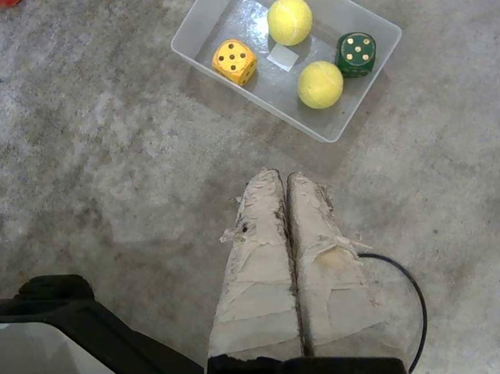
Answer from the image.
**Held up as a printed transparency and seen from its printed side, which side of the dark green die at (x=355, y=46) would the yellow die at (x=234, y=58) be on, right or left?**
Left

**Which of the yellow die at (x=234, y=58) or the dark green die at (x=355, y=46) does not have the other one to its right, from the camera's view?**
The dark green die

